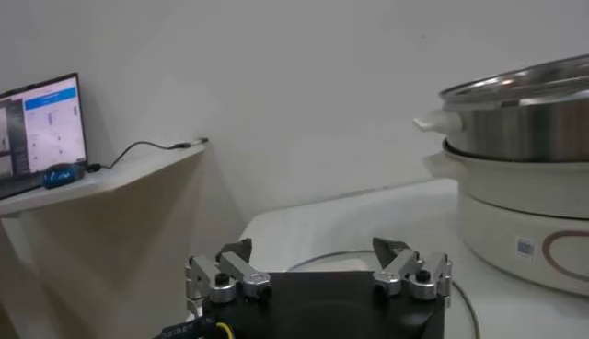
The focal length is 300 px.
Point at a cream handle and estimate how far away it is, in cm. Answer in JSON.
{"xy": [443, 122], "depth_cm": 36.5}
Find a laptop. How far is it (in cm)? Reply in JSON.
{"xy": [41, 130], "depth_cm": 77.1}
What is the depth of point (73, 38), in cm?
75.4
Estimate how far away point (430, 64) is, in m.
0.65
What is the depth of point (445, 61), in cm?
64.3
